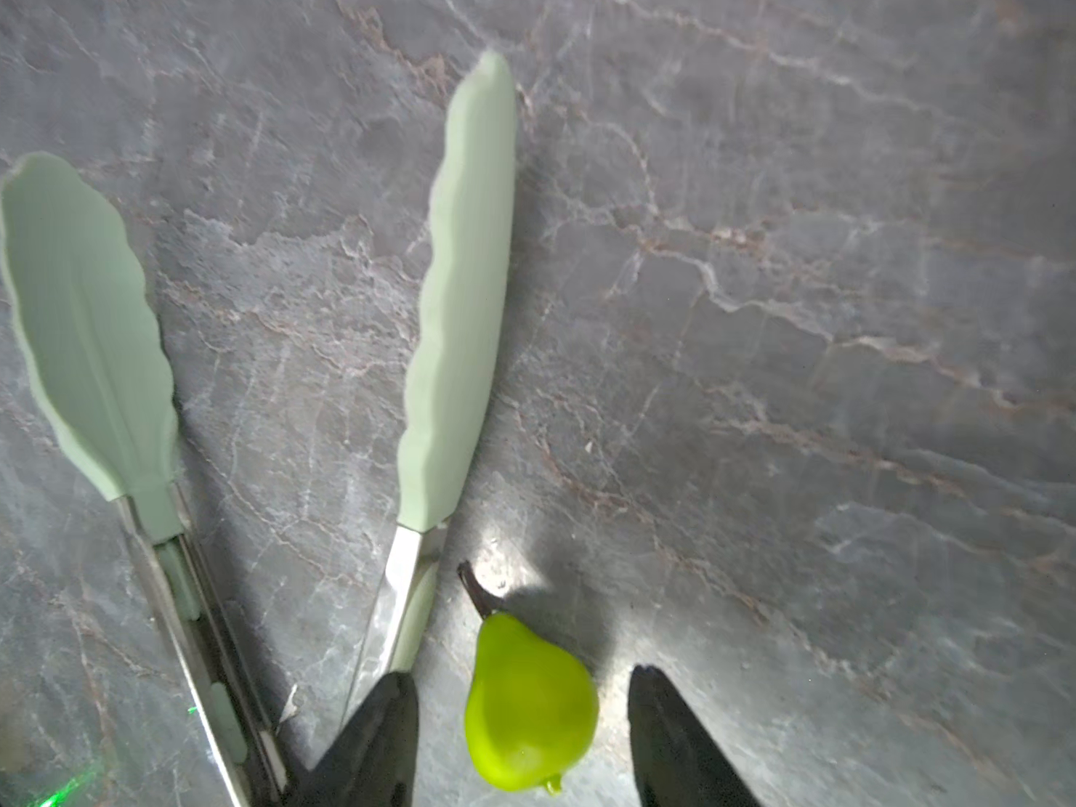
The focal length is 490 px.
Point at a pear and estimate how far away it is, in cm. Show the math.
Location: (532, 697)
Edge pixels: (473, 679), (589, 674)
Apparent size = √((589 − 473)² + (679 − 674)²) = 116 px
Physical size ≈ 2.6 cm
Depth = focal length × physical size / apparent size = 490 × 2.6 / 116 = 11.0 cm
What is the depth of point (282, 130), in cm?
14.1
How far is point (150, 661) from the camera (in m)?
0.18
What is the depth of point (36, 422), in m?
0.19
